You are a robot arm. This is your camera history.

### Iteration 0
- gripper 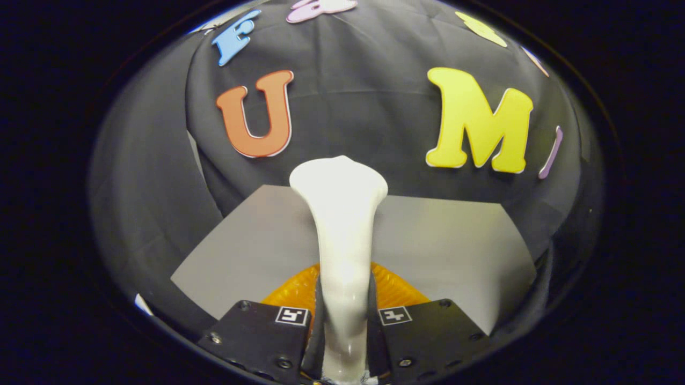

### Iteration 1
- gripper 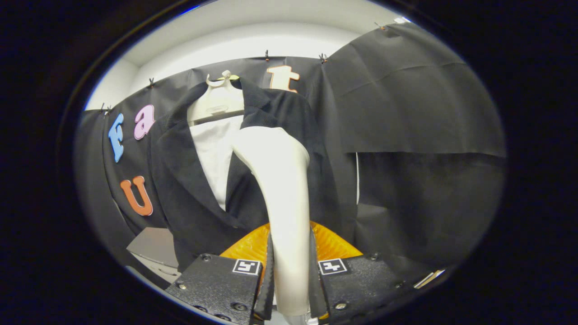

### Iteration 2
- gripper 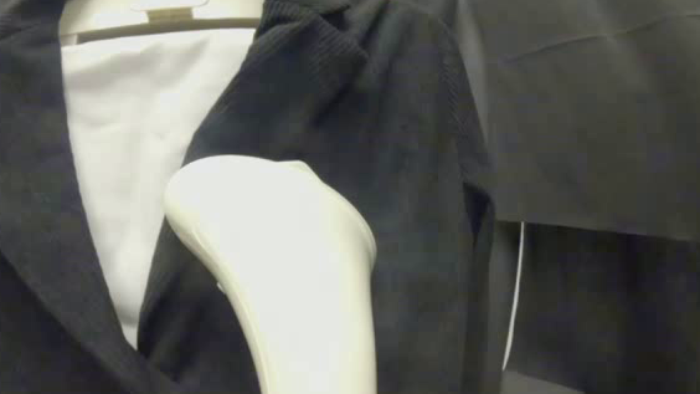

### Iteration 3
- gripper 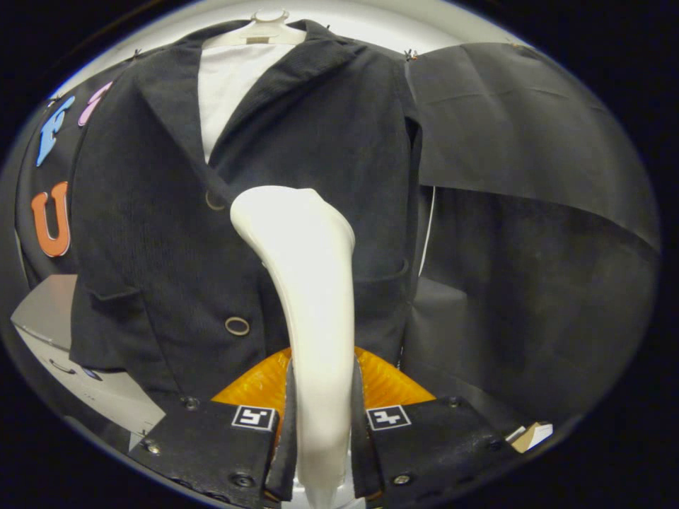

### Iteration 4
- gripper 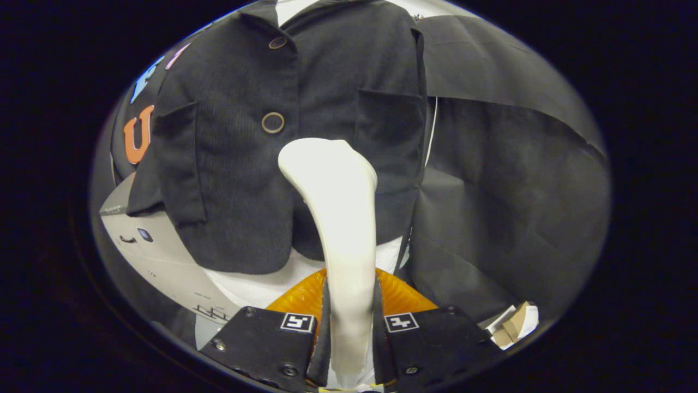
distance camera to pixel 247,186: 14 centimetres
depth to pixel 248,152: 13 centimetres
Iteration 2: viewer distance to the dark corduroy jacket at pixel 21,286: 13 centimetres
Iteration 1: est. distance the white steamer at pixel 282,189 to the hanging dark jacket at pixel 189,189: 18 centimetres
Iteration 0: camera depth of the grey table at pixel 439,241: 17 centimetres
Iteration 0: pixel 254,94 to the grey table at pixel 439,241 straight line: 54 centimetres
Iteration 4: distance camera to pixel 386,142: 19 centimetres
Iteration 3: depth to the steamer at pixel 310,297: 12 centimetres
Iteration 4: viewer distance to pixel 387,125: 18 centimetres
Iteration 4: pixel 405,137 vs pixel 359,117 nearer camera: Pixel 359,117
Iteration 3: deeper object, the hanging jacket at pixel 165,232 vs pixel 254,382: The hanging jacket at pixel 165,232
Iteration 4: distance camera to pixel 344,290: 10 centimetres
